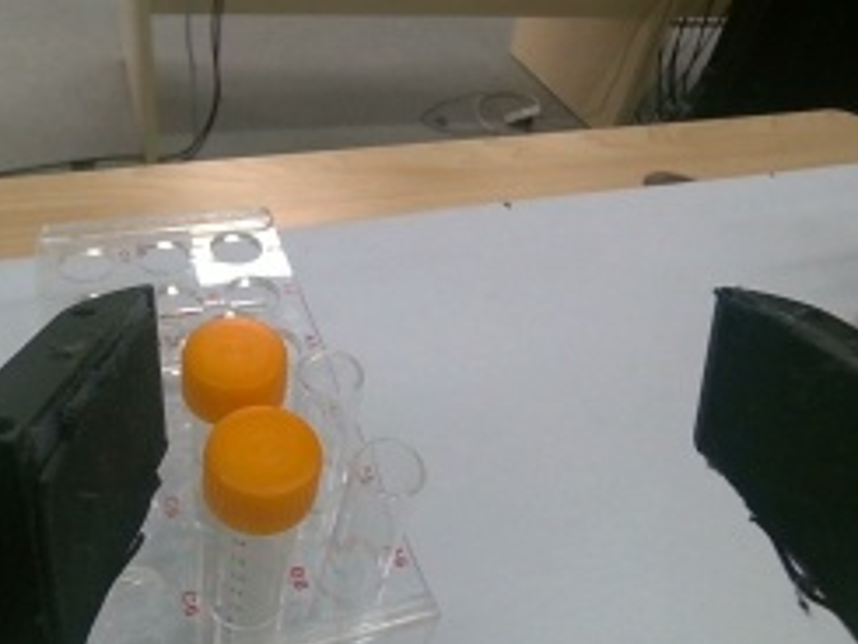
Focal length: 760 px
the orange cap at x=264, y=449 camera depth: 5.2 in
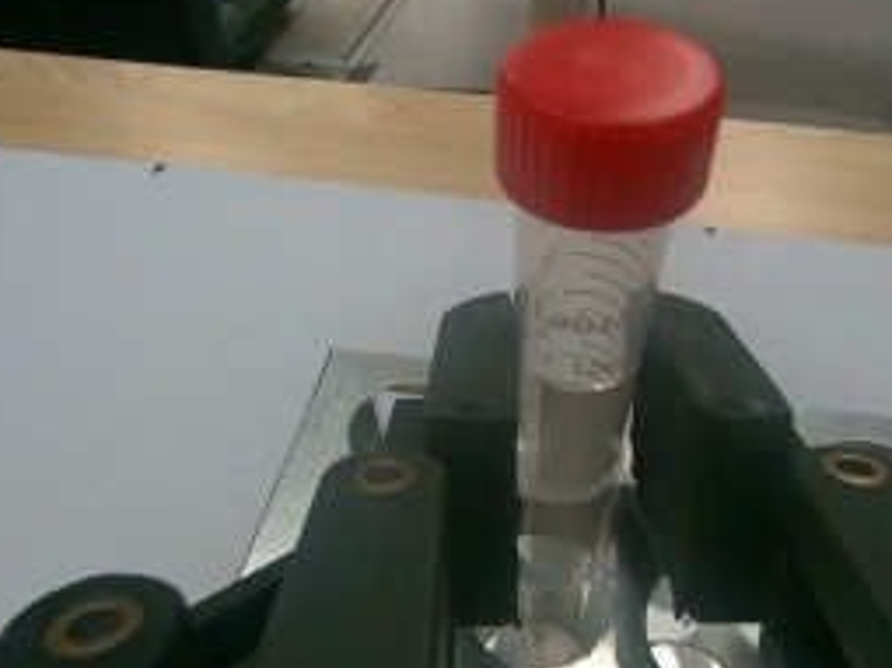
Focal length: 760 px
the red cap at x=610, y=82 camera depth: 2.3 in
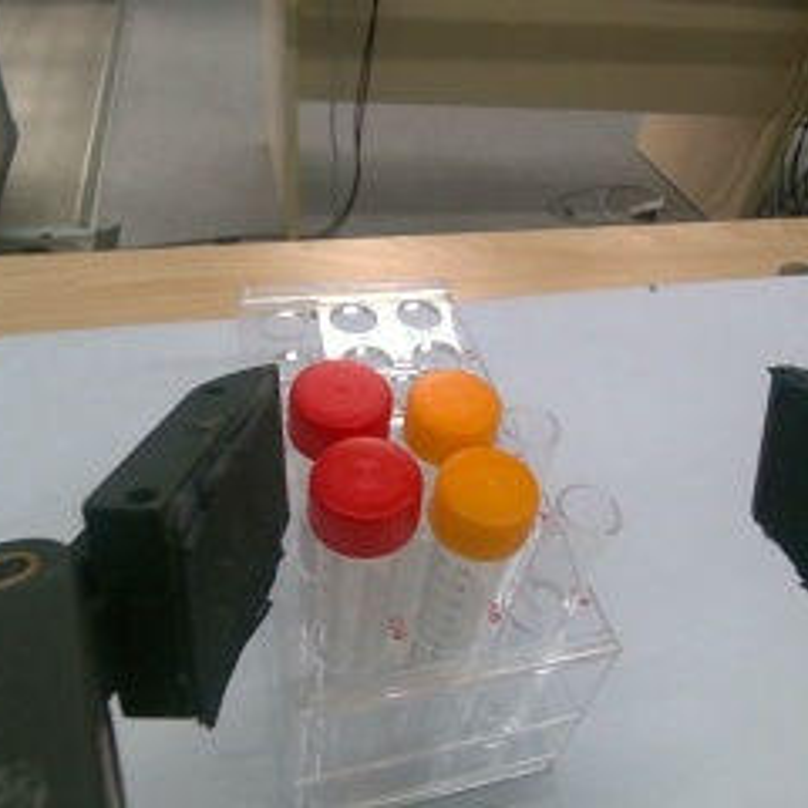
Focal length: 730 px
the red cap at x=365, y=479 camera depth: 5.2 in
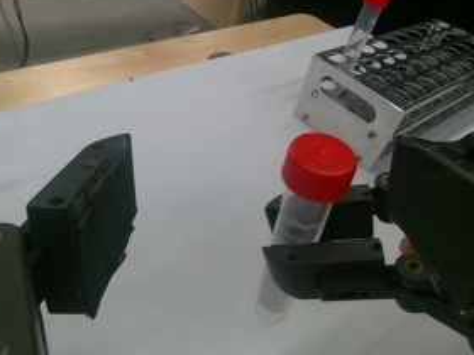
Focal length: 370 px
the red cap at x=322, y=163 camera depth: 4.2 in
